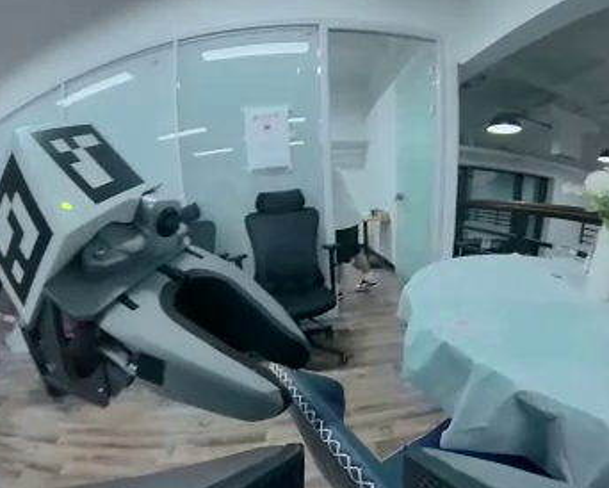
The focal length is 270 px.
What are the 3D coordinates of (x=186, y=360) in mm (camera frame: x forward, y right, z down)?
(105, -52, 47)

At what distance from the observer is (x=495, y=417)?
0.817 feet

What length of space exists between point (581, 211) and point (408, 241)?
1761 mm

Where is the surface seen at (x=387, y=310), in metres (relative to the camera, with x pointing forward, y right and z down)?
(2.252, 0.731, 0.579)

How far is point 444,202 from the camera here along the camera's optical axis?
206.2 cm

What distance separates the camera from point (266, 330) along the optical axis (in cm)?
17.3

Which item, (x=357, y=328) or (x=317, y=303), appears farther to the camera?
(x=357, y=328)

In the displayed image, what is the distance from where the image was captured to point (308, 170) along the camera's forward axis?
203.4cm

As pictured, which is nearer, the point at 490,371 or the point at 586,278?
the point at 490,371

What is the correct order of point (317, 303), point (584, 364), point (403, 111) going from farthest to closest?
point (403, 111)
point (317, 303)
point (584, 364)

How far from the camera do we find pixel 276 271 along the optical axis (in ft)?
5.93

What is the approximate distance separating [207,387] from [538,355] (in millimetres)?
423

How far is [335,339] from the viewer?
184.6 centimetres

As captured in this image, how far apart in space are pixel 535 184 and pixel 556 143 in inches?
55.69

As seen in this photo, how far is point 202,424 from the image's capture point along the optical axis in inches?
44.40

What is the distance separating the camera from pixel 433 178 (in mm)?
2120

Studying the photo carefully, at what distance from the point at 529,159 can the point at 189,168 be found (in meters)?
5.32

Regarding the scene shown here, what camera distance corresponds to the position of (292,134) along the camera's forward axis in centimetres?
200.8

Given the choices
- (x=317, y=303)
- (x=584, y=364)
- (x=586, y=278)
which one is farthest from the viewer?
(x=317, y=303)

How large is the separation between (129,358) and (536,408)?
0.40 metres

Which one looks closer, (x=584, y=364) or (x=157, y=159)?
(x=584, y=364)

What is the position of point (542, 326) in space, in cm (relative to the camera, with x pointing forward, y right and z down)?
(34.5, 41.7, 12.5)

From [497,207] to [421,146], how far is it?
0.98 m
